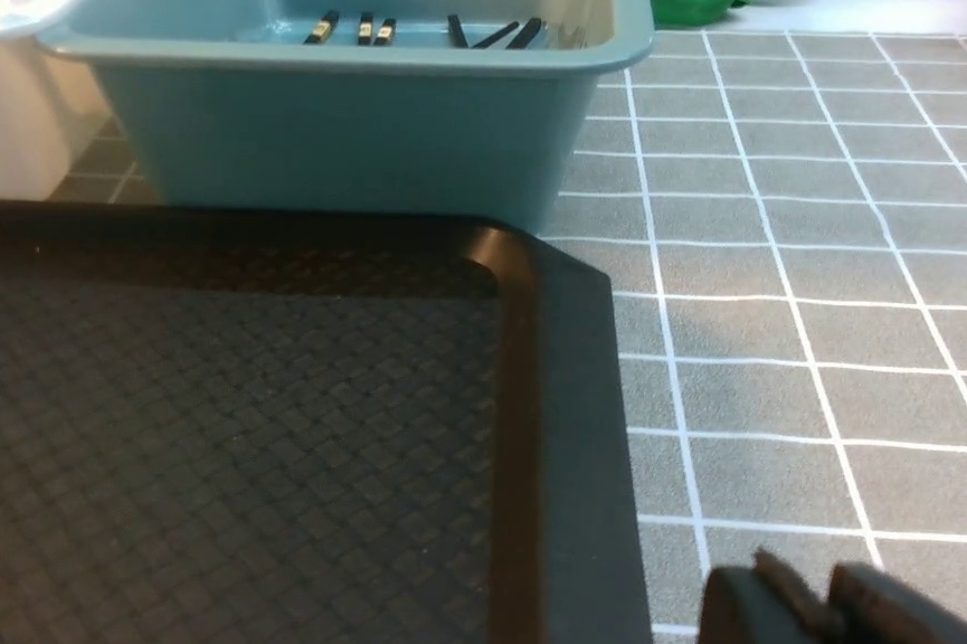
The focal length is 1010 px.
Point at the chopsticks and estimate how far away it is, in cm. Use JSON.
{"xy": [367, 28], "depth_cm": 61.5}
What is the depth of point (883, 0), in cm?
66.8
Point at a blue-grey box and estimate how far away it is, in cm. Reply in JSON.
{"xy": [356, 132], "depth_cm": 39.0}
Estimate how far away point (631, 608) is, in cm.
25.1
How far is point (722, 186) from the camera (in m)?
0.48
